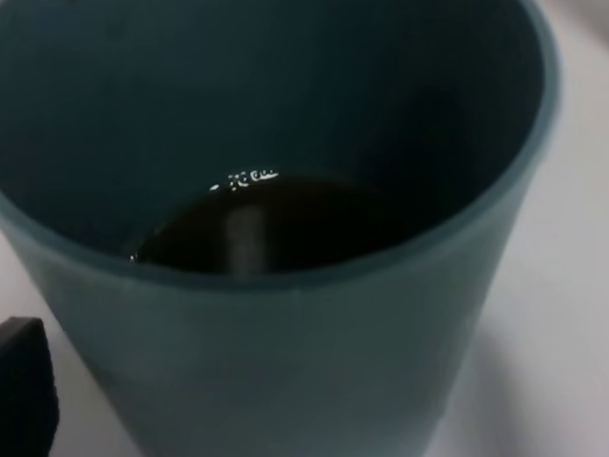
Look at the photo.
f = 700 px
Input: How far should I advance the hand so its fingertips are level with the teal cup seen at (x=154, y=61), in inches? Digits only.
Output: 1.3
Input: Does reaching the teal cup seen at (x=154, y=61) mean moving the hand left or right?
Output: left
